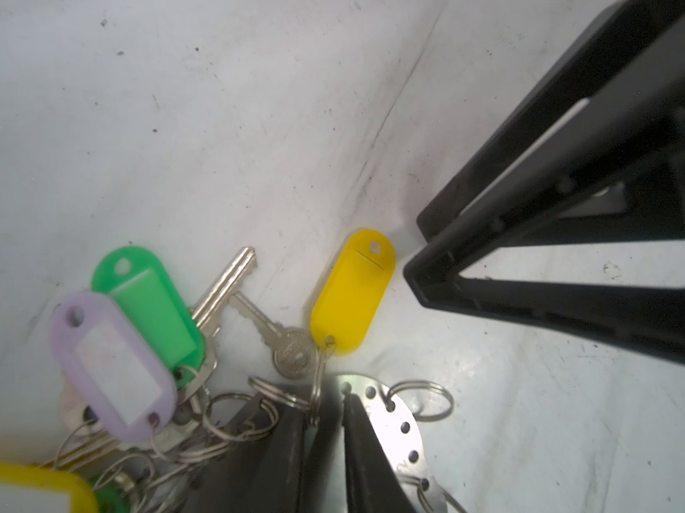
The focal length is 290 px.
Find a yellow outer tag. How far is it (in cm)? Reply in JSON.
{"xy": [357, 284], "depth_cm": 11.1}
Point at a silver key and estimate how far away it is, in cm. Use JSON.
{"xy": [291, 343], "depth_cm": 10.7}
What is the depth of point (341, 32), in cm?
13.5
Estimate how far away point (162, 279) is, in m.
0.10
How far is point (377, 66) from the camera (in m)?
0.14
